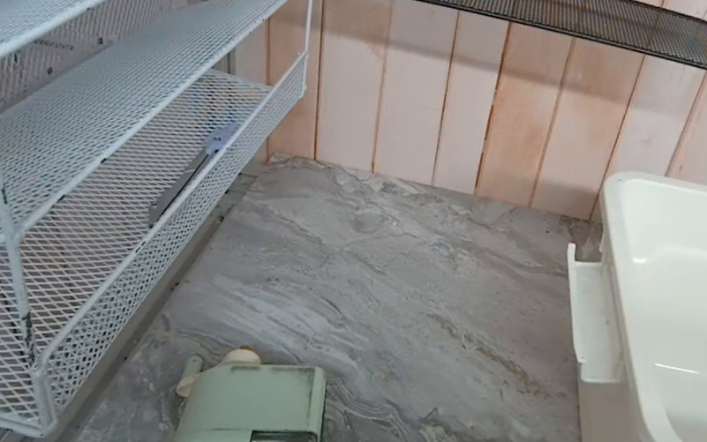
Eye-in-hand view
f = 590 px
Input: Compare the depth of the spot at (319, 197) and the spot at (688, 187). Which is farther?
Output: the spot at (319, 197)
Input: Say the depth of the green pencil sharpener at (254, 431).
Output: 40.4 centimeters
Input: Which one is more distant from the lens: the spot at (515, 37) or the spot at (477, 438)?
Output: the spot at (515, 37)
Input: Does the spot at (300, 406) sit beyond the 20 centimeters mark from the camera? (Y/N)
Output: Y
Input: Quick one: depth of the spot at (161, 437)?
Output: 46.6 centimeters
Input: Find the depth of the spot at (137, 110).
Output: 32.6 centimeters
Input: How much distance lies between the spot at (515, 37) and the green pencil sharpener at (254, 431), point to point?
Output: 39.7 centimeters
